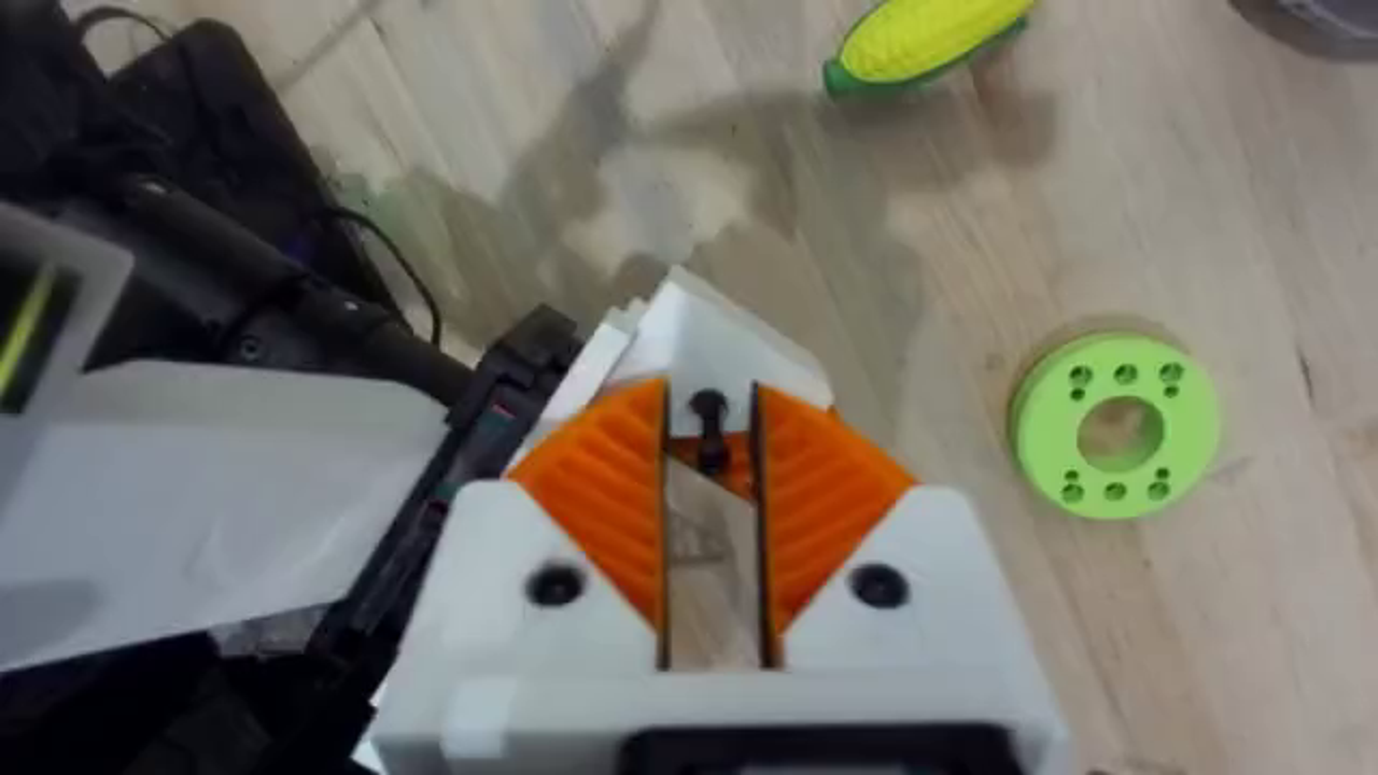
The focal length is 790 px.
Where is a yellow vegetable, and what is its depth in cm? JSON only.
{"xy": [926, 41], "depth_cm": 30.7}
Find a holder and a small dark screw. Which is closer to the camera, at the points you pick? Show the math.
Holder: pixel (1043, 440), depth: about 36.3 cm
Small dark screw: pixel (709, 416), depth: about 19.7 cm
Depths: 19.7 < 36.3
Closer to the camera: small dark screw
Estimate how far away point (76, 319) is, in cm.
10.7
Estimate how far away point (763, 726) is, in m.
0.078
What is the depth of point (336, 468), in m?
0.176
